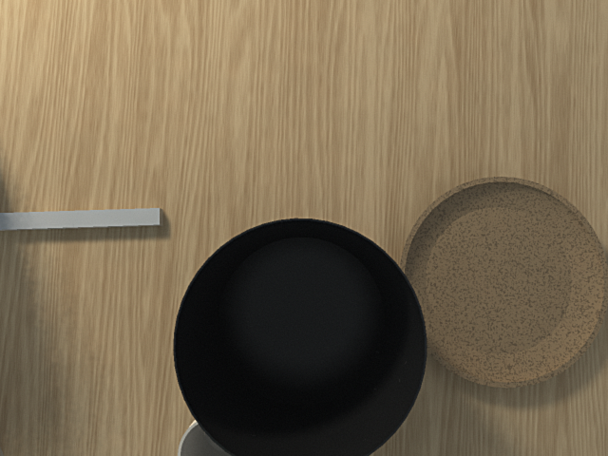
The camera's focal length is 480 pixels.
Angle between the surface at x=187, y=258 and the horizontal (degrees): 0
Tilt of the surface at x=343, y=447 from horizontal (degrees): 89
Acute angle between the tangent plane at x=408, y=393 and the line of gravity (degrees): 0
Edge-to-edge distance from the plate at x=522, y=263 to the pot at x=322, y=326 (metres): 0.012
